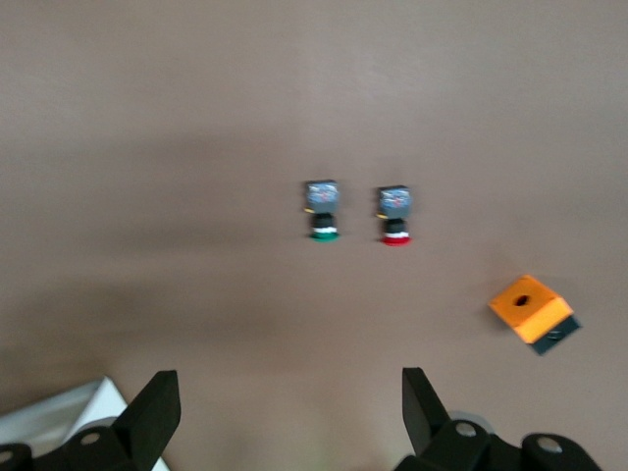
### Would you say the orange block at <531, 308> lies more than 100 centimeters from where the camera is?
No.

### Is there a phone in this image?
No.

